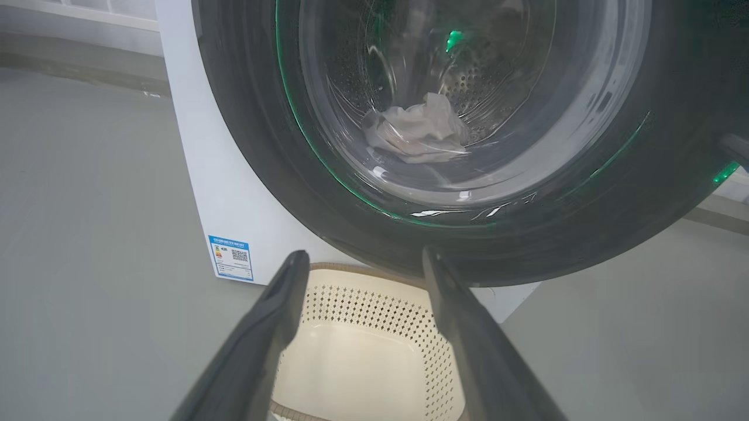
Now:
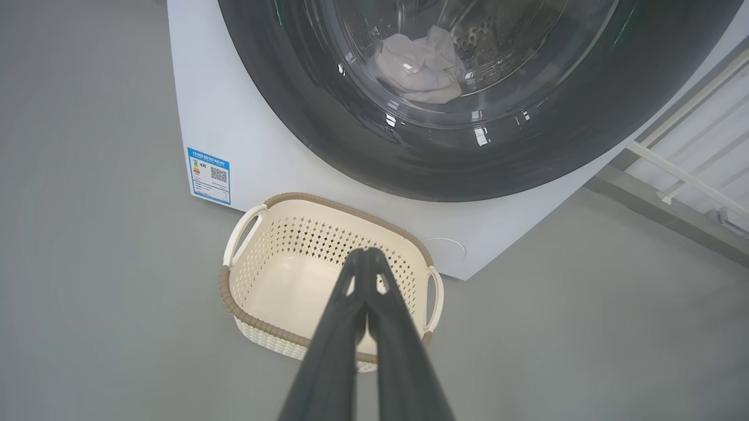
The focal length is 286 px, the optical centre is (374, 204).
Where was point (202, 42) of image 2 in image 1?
[213, 144]
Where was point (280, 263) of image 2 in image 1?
[308, 334]
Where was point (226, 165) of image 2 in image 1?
[245, 246]
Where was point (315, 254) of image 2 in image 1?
[341, 318]
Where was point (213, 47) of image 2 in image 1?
[223, 147]
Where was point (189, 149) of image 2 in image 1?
[210, 237]
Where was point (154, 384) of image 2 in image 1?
out of view
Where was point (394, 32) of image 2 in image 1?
[389, 98]
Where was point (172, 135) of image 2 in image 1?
[194, 218]
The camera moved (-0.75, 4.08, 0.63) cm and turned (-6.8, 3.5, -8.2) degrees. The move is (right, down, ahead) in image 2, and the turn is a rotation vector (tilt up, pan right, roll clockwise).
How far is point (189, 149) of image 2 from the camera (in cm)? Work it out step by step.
Match in image 1: (210, 237)
Lens distortion: small
Corrected for the turn = (210, 237) rotated by (6.8, -3.5, 8.2) degrees = (186, 178)
Disparity in y = 178 - 149 = 29 px
Pixels from centre = 178 - 204 = -26 px
Depth = (focal length · move down - pixels from centre · move ahead) / disparity = (286 · 4.08 - (-26) · 0.63) / 29 = (1166.88 - (-16.38)) / 29 = 1183.26 / 29 = 40.8 cm
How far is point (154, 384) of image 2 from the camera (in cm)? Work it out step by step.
Match in image 1: out of view, so can't triangulate
Depth by eye ≈ 32.5 cm
